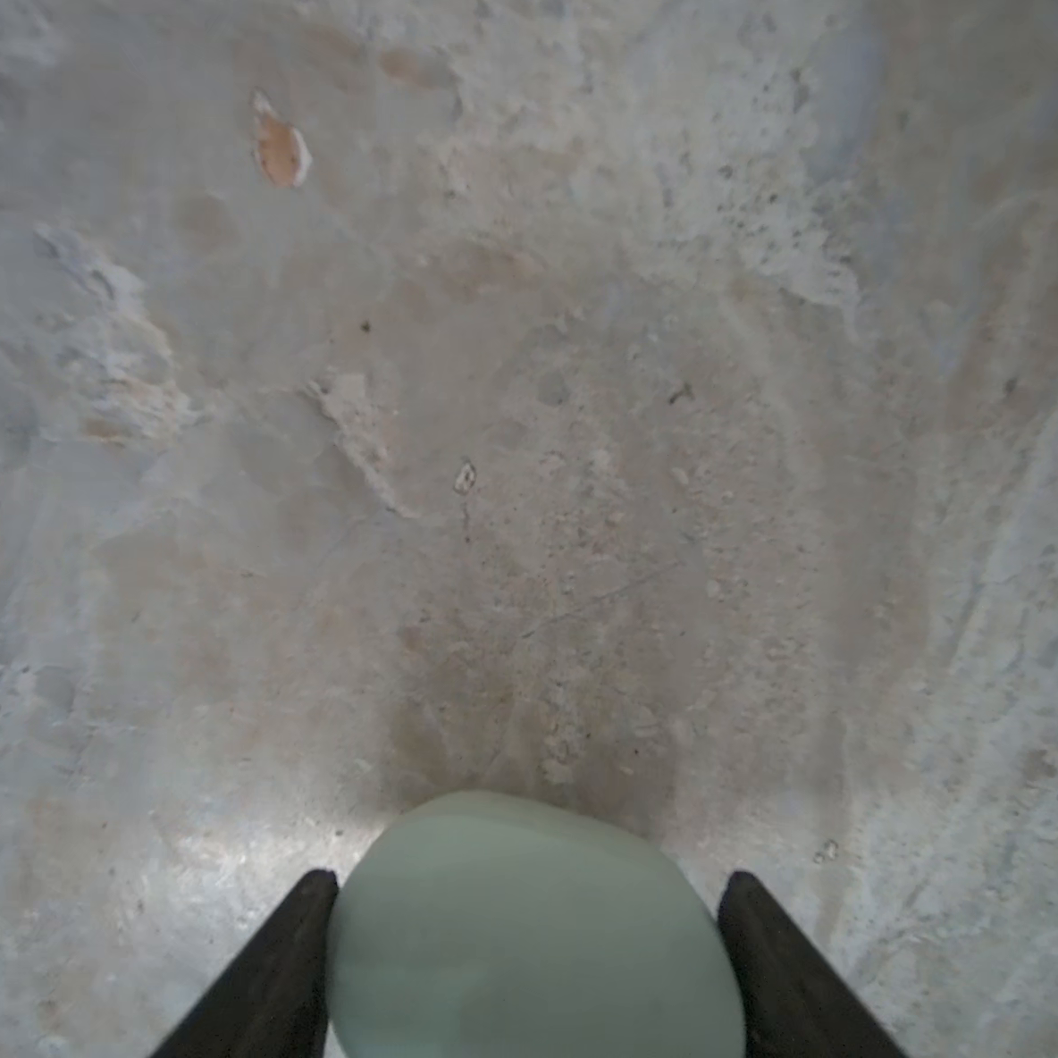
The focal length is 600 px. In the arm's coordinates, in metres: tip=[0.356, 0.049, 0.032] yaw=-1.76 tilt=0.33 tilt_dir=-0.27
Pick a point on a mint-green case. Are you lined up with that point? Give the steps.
Mint-green case: at (530, 932)
Where the gripper would land: (524, 898)
Error right in the image ≈ 0.001 m
Error up in the image ≈ 0.007 m (as if seen from straight overhead; perspective puts the point's pixel below the landing spot)
Image right, in the arm's axes = (cos(yaw), sin(yaw)) = (cos(-1.76), sin(-1.76)) = (-0.188, -0.982)
Image up, in the arm's axes = (-sin(yaw), cos(yaw)) = (0.982, -0.188)
Move = error right · image right + error up · image up = 0.001 · (-0.188, -0.982) + 0.007 · (0.982, -0.188) = (0.007, -0.002) m
Goal = tip + move = (0.356, 0.049) + (0.007, -0.002) = (0.363, 0.047) m
Length of the move = √(0.007² + (-0.002)²) = 0.007 m
Lined up (within 0.02 m)? 0.007 < 0.02, so yes
